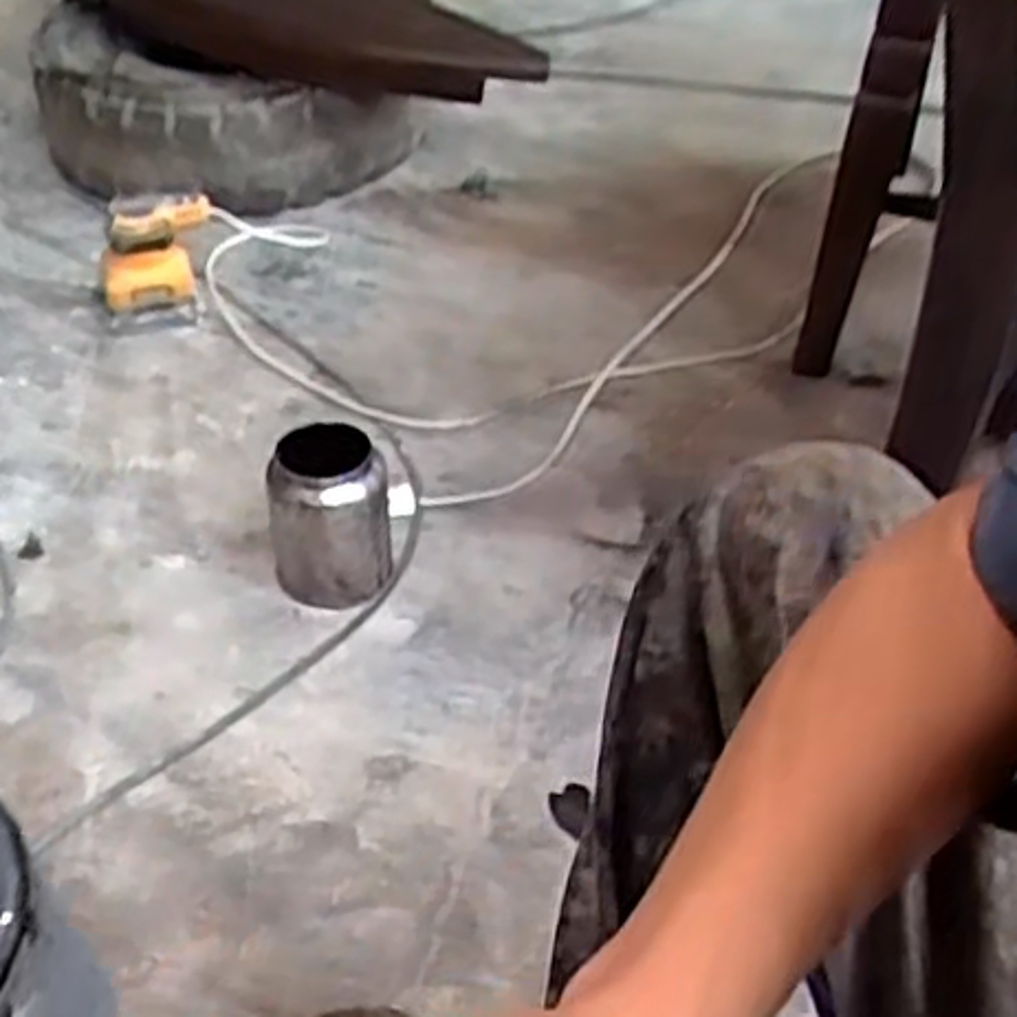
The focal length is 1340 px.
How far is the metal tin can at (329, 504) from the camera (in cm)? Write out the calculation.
Edges: (324, 421), (333, 610)
True size ≈ 16.2 cm
Apparent size = √((333 - 324)² + (610 - 421)²) = 189 px
Depth = focal length · true size / apparent size = 1340 · 16.2 / 189 = 114.9 cm
